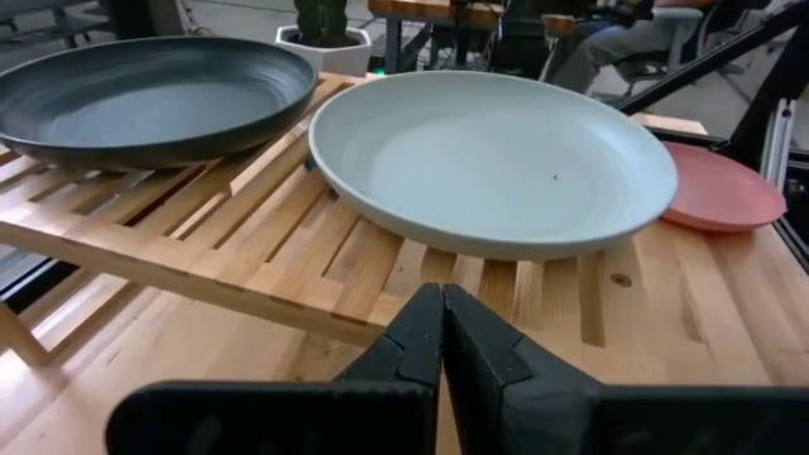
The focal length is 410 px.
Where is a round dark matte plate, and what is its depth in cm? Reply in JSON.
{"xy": [156, 103], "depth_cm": 28.0}
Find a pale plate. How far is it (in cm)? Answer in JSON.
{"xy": [484, 162], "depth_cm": 25.0}
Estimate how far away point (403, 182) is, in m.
0.229
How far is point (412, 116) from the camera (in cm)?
28.0
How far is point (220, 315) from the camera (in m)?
0.365
